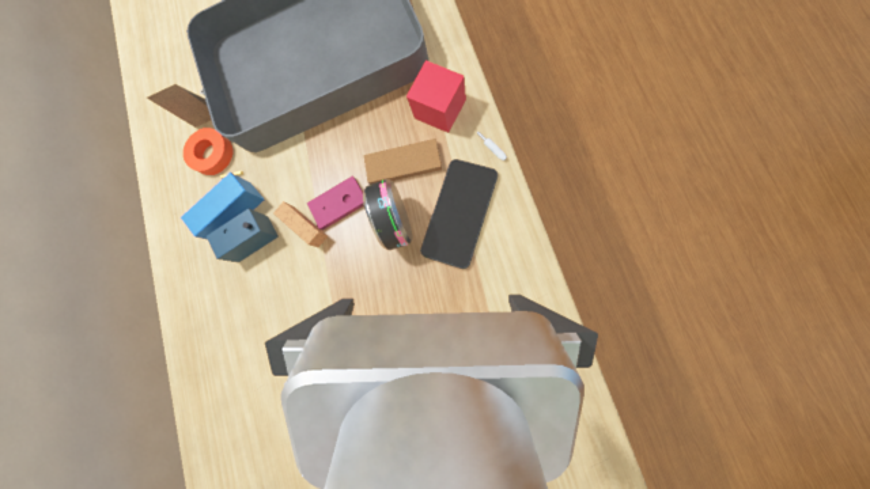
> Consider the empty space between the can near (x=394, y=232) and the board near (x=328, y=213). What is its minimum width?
0.7 in
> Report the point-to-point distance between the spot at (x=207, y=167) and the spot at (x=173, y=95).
4.0 in
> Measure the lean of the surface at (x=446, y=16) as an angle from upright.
90°
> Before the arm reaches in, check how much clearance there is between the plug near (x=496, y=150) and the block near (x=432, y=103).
1.4 in
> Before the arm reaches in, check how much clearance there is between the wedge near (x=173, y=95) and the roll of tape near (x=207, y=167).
0.9 in
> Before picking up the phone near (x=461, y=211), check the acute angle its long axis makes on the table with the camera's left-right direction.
72°
